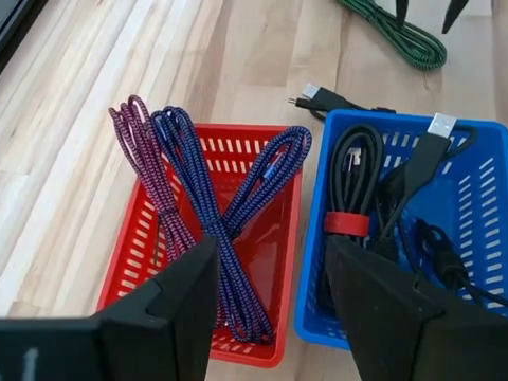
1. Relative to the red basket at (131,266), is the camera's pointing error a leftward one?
No.
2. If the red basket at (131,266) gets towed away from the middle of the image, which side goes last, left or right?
Right.
